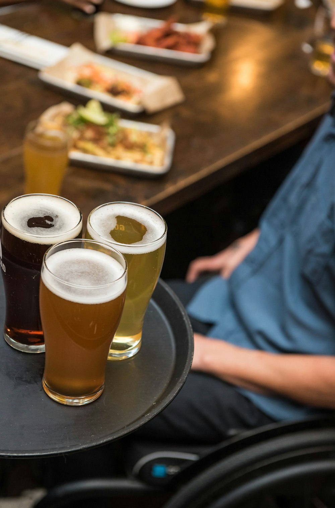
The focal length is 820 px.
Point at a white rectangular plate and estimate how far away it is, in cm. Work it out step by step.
Position in the image: (101, 94)
Edges: (39, 77), (155, 76)
Size in the image = sqrt((155 - 39)^2 + (77 - 76)^2) = 116 px
Physical size ≈ 20.1 cm
Distance from the camera = focal length * physical size / size in the image = 820 * 20.1 / 116 = 142.1 cm
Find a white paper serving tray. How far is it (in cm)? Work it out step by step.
Position in the image: (134, 75)
Edges: (43, 69), (184, 98)
Size in the image = sqrt((184 - 43)^2 + (98 - 69)^2) = 144 px
Physical size ≈ 25.5 cm
Distance from the camera = focal length * physical size / size in the image = 820 * 25.5 / 144 = 145.2 cm
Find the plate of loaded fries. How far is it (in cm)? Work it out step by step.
Position in the image: (111, 139)
Edges: (40, 116), (171, 159)
Size in the image = sqrt((171 - 40)^2 + (159 - 116)^2) = 138 px
Physical size ≈ 21.5 cm
Distance from the camera = focal length * physical size / size in the image = 820 * 21.5 / 138 = 127.8 cm
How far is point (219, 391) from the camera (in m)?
1.116
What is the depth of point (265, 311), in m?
1.181
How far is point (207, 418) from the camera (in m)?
1.105
